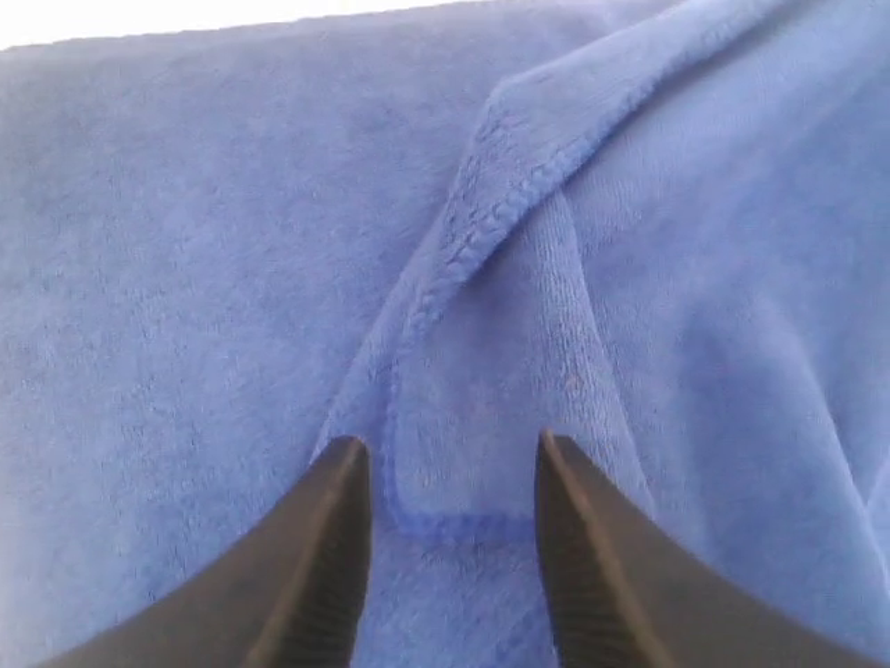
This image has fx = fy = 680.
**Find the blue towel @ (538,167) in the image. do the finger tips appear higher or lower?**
Lower

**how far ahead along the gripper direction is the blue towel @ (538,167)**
Around 0.073 m

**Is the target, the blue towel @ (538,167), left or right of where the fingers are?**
Right

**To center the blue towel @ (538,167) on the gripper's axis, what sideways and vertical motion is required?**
Right 0.023 m; up 0.043 m

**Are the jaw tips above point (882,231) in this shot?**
No

